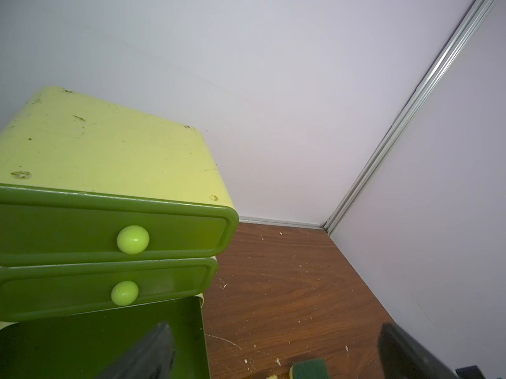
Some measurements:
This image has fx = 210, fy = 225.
Tool tip moves 7.5 inches along its heading. Still short of the pulled-out bottom drawer near 70,346 afterwards? True or false?
False

My fingers vs the pulled-out bottom drawer near 70,346: how far apart, left to right?
Left 9.1 inches

Side offset from my fingertips to the sponge near 313,366?
Right 2.5 inches

Going 4 inches along the direction the fingers point: short of the sponge near 313,366 still? True or false?
True

Vertical offset of the pulled-out bottom drawer near 70,346 w.r.t. gripper axis, end-effector frame.
Down 6.3 inches

